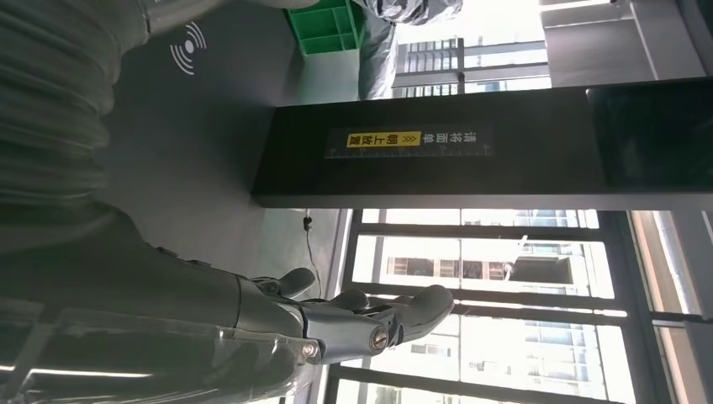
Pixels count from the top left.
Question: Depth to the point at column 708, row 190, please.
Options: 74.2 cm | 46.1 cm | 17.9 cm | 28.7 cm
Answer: 28.7 cm

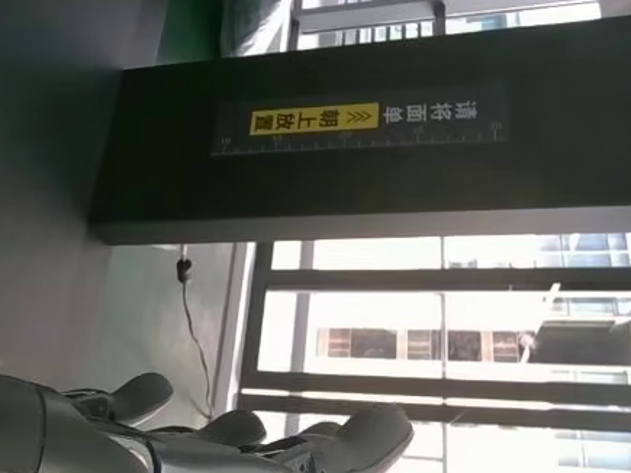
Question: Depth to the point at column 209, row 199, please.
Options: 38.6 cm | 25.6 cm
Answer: 38.6 cm

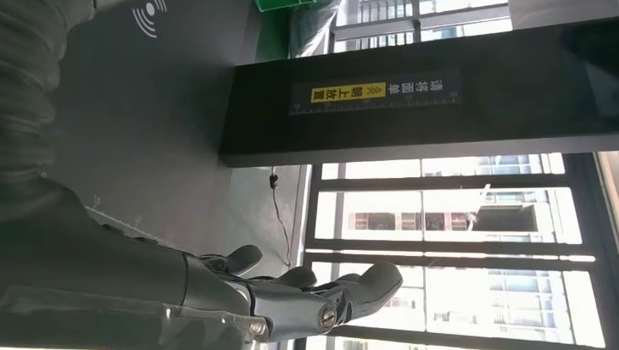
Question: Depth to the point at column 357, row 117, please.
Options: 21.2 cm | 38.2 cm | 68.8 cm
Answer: 38.2 cm

